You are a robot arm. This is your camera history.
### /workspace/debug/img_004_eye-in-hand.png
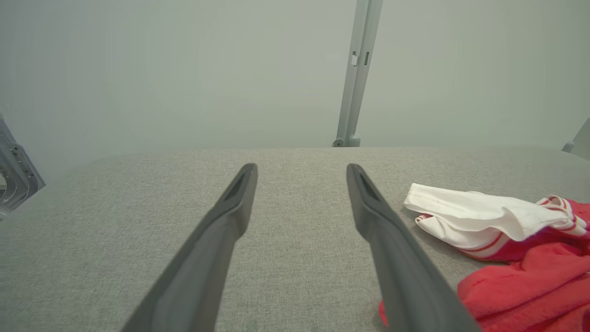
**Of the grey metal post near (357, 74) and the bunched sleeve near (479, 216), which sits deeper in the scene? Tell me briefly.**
The grey metal post is deeper.

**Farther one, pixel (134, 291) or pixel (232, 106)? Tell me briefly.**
Probably pixel (232, 106).

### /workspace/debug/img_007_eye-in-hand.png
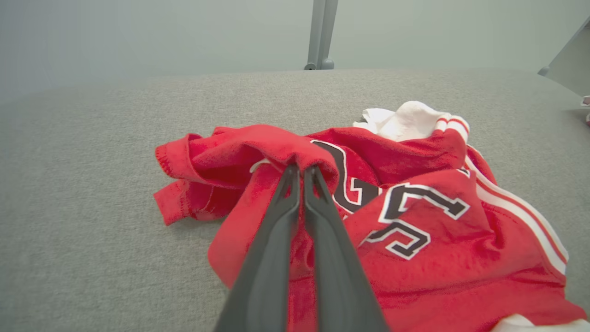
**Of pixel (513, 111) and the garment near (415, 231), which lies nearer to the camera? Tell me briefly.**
I'd say the garment near (415, 231).

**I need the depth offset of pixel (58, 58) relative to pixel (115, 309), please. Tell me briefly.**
About 37.6 cm further away.

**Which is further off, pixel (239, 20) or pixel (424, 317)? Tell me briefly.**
My answer is pixel (239, 20).

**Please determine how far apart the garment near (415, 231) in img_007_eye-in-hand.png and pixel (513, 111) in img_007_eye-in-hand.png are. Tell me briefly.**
About 33.0 cm, straight-line.

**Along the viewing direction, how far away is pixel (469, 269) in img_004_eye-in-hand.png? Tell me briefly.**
About 20.8 cm.

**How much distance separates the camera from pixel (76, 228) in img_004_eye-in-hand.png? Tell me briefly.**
It's about 23.3 cm away.

